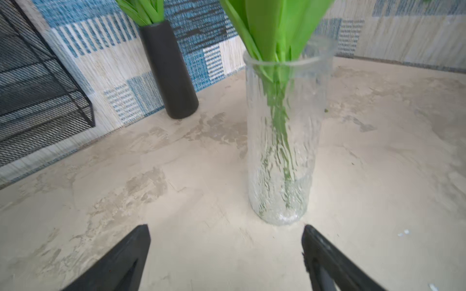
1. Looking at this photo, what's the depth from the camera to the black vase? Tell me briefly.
I'd estimate 38.2 cm.
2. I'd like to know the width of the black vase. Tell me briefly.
Roughly 8.2 cm.
